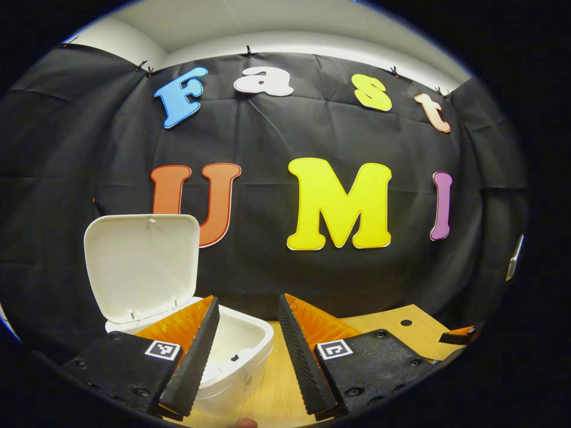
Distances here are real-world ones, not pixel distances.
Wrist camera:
How much is the distance from the spot at pixel (109,225) to the spot at pixel (248,268)? Answer: about 16.9 in
I want to know how far the spot at pixel (321,98) is from the camera. Answer: about 23.2 in
Tell me the distance between the spot at pixel (210,217) and the spot at pixel (212,292). Answer: about 10.6 in
From this vantage point, how far off is the spot at pixel (248,268)? Answer: about 20.8 in
